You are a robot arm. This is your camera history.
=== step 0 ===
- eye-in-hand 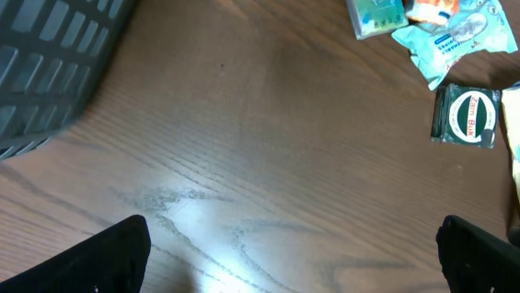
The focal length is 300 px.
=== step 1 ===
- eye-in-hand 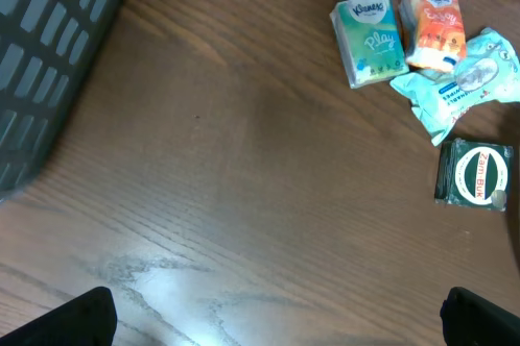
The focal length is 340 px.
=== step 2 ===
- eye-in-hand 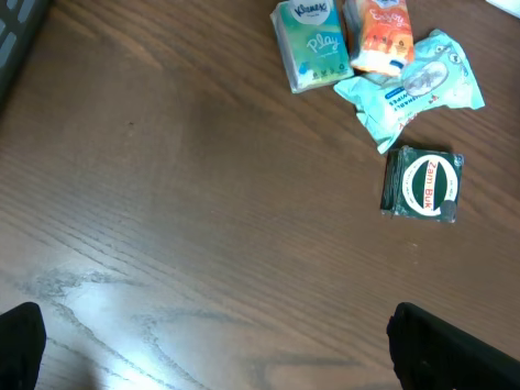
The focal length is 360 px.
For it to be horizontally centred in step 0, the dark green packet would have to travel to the left.
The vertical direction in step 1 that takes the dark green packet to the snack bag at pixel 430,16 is up.
